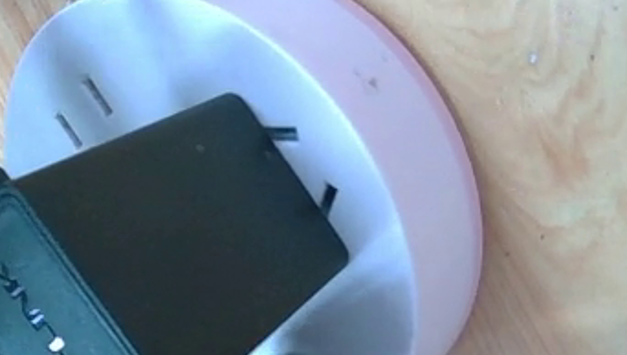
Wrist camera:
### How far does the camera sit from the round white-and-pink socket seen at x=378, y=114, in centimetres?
12.7 cm

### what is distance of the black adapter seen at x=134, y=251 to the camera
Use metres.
0.100 m

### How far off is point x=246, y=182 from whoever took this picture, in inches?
4.7 in

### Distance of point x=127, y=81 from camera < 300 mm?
yep

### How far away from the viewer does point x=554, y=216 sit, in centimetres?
13.9 cm

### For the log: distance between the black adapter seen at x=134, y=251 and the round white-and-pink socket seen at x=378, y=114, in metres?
0.047 m

